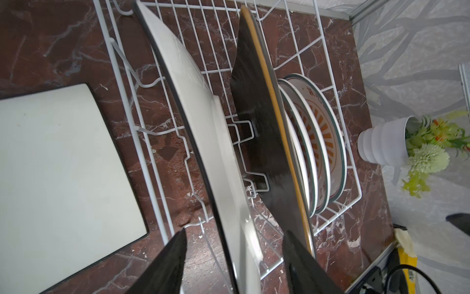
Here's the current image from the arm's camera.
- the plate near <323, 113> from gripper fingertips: 6.6 inches.
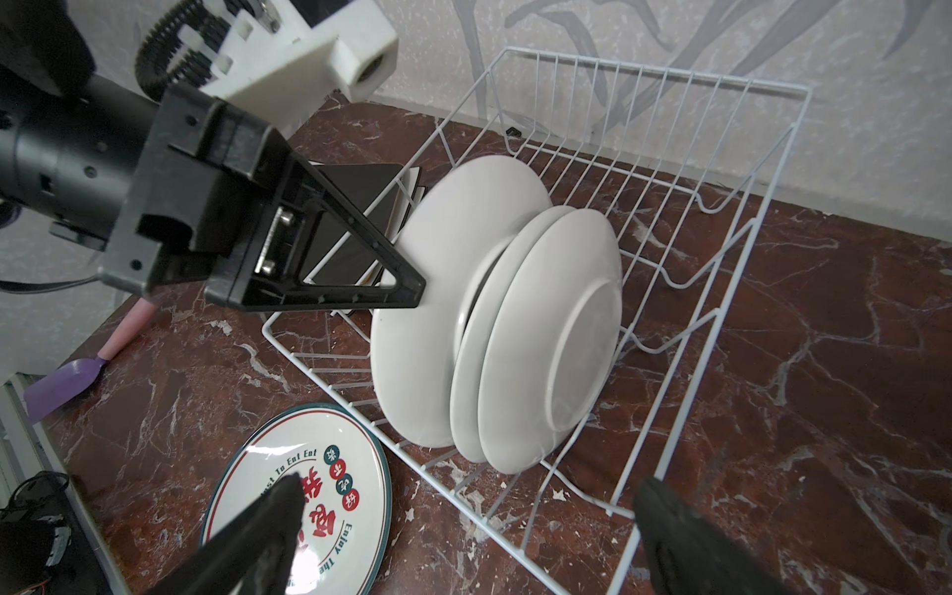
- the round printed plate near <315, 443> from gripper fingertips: 13.1 inches.
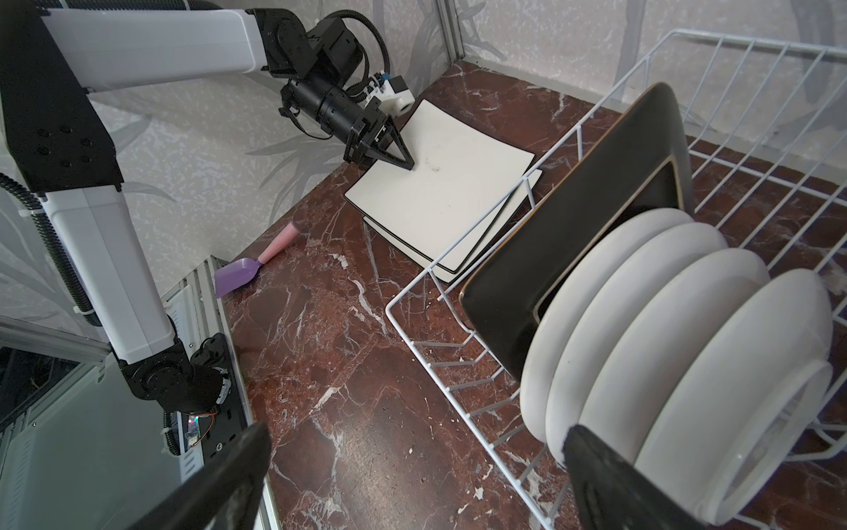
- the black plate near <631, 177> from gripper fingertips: 7.9 inches.
